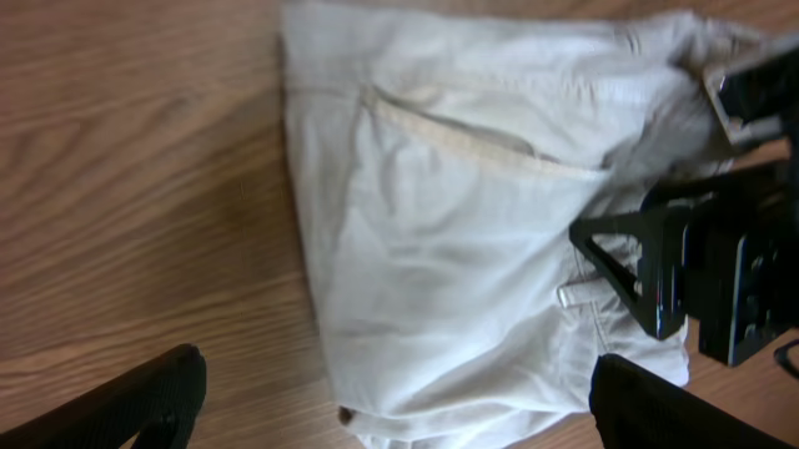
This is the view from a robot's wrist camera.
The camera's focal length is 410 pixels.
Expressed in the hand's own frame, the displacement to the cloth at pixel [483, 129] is 4.5 cm right, 2.2 cm up and 15.3 cm forward.
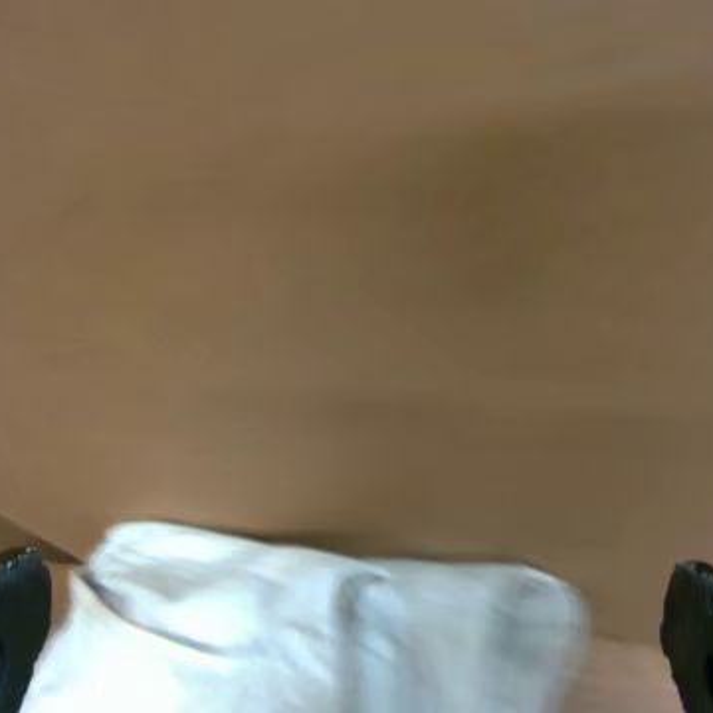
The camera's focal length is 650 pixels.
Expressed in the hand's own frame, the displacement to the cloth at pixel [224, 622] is 6.9 cm left, 19.2 cm down and 16.3 cm forward.
